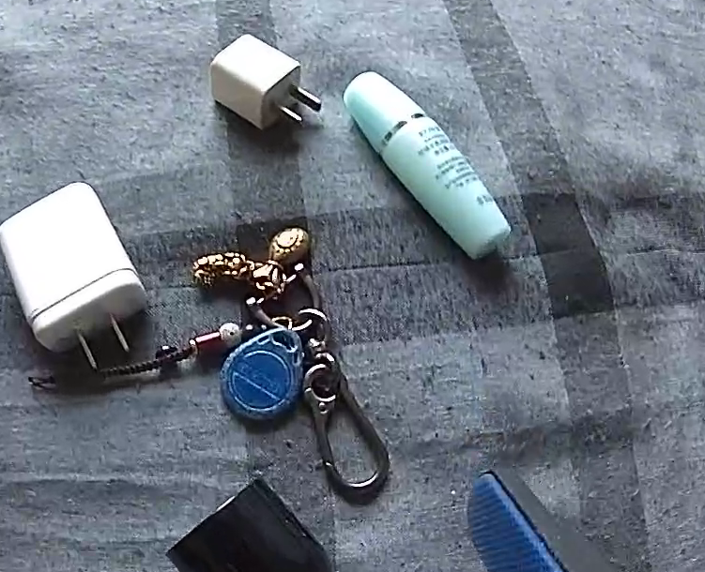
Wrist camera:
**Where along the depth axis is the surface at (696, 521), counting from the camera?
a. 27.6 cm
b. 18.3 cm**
b. 18.3 cm

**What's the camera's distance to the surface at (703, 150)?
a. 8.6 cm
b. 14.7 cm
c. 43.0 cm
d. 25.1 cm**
d. 25.1 cm

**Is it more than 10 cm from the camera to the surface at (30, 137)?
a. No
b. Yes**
b. Yes

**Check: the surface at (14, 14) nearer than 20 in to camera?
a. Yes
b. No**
a. Yes

